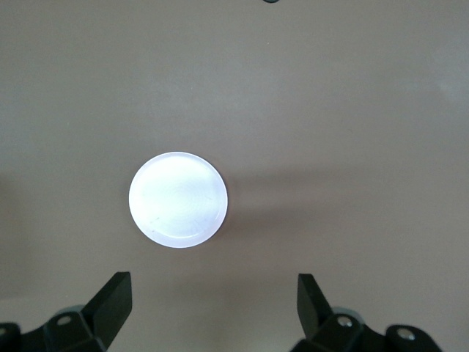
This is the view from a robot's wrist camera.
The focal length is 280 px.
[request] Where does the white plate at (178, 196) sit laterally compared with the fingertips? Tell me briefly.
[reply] Best guess: 9.7 cm to the left.
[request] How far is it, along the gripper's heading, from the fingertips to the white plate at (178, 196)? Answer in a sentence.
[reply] The white plate at (178, 196) is 38.5 cm ahead.
